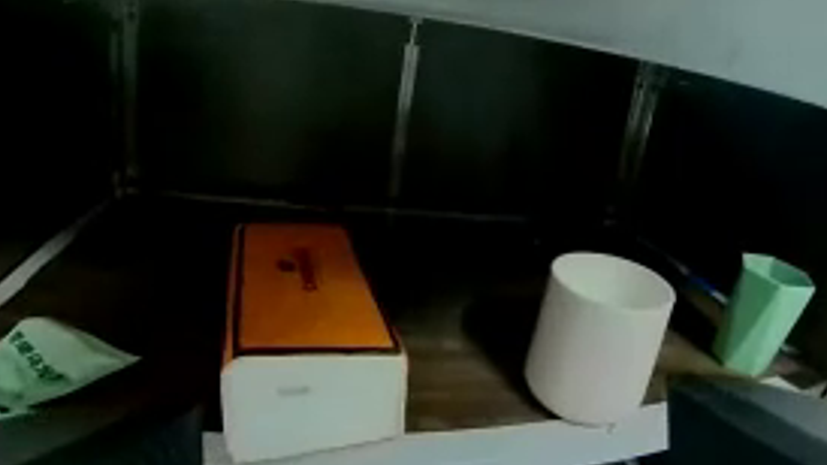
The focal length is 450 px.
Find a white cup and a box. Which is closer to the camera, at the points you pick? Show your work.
White cup: pixel (608, 306), depth ≈ 25.4 cm
Box: pixel (312, 360), depth ≈ 19.8 cm
Depths: 19.8 < 25.4
Closer to the camera: box
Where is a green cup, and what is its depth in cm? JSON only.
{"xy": [771, 297], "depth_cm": 31.4}
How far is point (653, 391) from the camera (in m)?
0.310
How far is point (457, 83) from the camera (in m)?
0.595
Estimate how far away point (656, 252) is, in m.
0.604
